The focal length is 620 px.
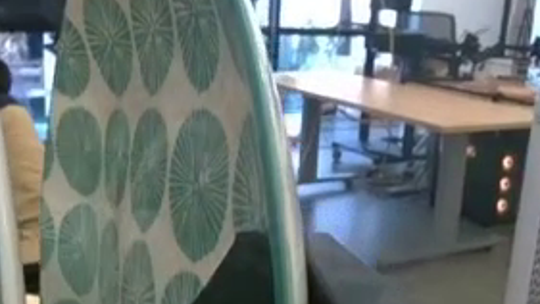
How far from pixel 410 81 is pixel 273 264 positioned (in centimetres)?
376.9

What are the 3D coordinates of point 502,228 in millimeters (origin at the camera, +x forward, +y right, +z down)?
(3358, 1237, 404)

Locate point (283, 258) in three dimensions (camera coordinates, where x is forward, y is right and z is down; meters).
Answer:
(0.084, 0.002, 0.014)

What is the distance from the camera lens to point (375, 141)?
4.35 meters

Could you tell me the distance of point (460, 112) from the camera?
111.93 inches

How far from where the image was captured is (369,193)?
3866mm

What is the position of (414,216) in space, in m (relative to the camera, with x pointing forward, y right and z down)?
(3.498, 0.798, 0.357)

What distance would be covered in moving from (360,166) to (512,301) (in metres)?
2.37

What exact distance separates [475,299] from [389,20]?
6.619ft

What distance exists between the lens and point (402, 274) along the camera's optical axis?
2820 millimetres

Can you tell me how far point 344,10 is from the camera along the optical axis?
196.86 inches

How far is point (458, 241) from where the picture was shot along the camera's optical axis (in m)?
3.07

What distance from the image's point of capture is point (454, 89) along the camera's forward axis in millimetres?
3484

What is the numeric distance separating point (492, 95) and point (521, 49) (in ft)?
2.08

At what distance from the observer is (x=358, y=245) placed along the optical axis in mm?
3060

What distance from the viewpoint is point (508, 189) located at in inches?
129.92
